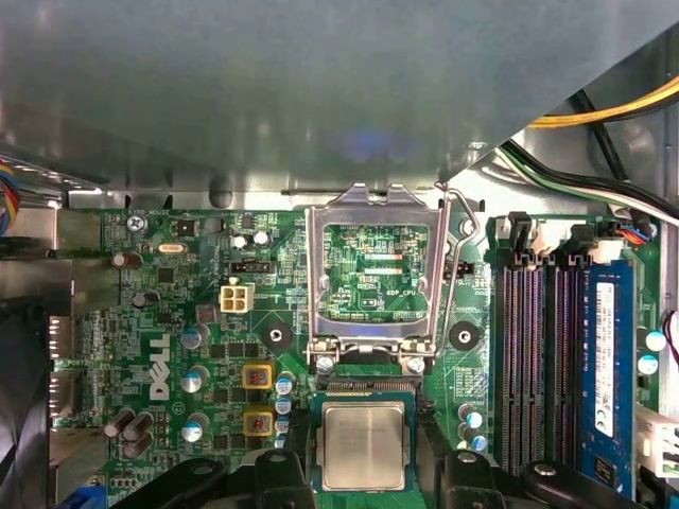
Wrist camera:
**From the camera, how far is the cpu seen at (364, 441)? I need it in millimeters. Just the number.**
149

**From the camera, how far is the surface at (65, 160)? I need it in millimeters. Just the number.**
121

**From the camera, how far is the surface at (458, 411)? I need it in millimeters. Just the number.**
167

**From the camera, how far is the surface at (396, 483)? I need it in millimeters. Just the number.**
151

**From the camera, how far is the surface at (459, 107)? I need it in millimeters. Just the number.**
76

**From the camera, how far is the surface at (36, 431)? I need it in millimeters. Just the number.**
114

